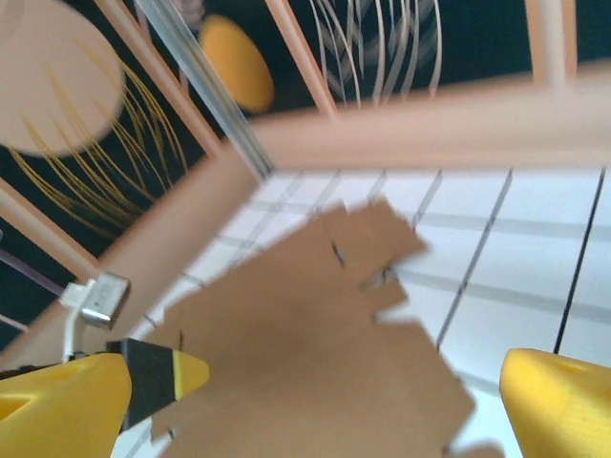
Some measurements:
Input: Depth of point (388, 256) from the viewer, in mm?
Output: ~508 millimetres
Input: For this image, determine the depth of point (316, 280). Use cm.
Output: ~54.2 centimetres
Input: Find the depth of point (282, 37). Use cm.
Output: ~61.3 centimetres
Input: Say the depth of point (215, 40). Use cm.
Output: ~70.4 centimetres
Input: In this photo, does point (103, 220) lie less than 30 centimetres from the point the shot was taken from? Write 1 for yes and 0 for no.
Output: 0
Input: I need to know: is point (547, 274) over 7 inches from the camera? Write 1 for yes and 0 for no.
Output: 1
